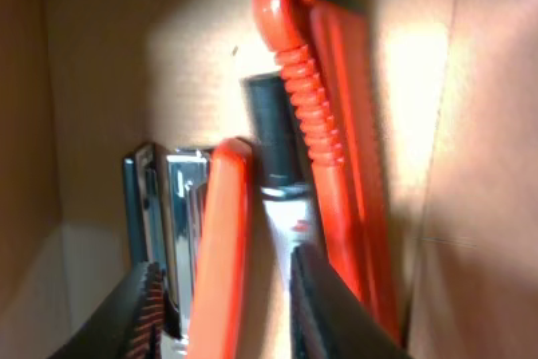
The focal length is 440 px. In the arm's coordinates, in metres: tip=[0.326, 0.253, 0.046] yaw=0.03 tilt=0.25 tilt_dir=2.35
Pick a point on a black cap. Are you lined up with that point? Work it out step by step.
Black cap: pixel (271, 113)
Going straight down, the gripper lands at: (236, 221)
Gap right in the picture ≈ 0.009 m
Gap up in the picture ≈ 0.032 m
Picture right, in the arm's axes = (cos(yaw), sin(yaw)) = (cos(0.03), sin(0.03)) = (1.000, 0.030)
Picture up, in the arm's axes = (-sin(yaw), cos(yaw)) = (-0.030, 1.000)
Move = gap right × picture right + gap up × picture up = 0.009 × (1.000, 0.030) + 0.032 × (-0.030, 1.000) = (0.008, 0.032) m
New position = tip + move = (0.326, 0.253) + (0.008, 0.032) = (0.334, 0.285) m
Length of the move = √(0.008² + 0.032²) = 0.033 m
Lined up (within 0.02 m)? 0.033 ≥ 0.02, so no
